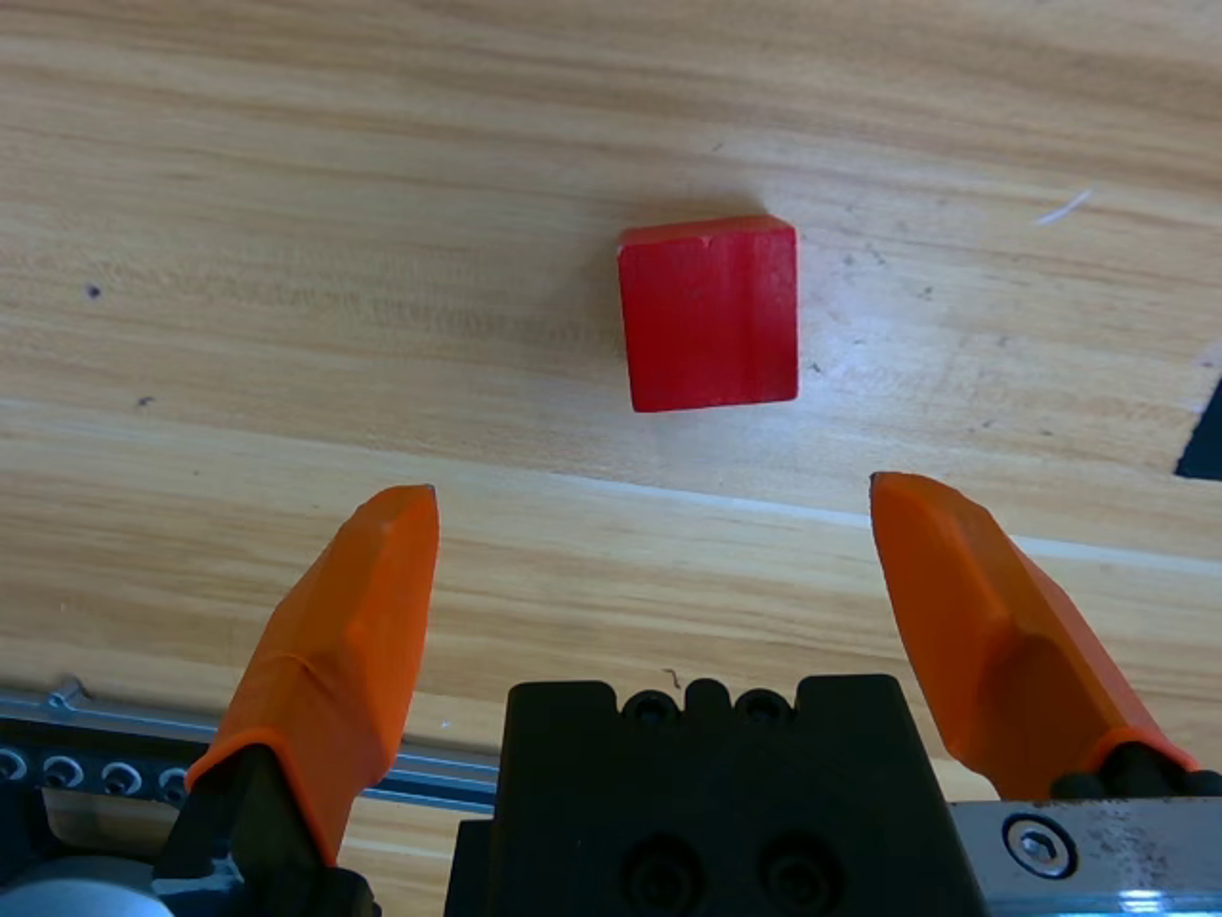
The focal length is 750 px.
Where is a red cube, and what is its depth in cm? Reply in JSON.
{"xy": [707, 312], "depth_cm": 17.2}
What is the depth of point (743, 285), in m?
0.170
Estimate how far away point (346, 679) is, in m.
0.097
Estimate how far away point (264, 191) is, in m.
0.205
